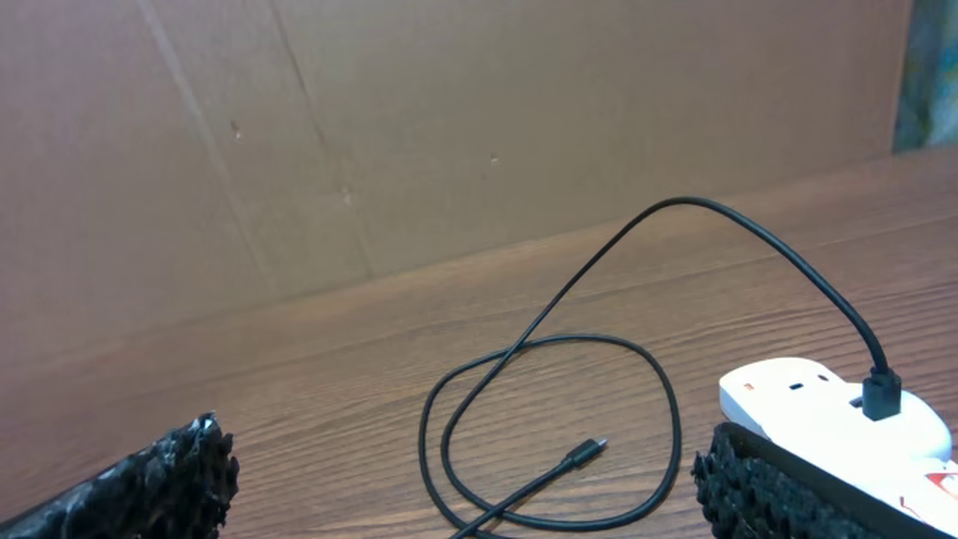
Input: Does the black plug at 883,384 lie left or right of the jaws?
Output: right
Input: Distance the end effector must still advance to come level with the black plug at 883,384? No need to be exact.
Output: 10 centimetres
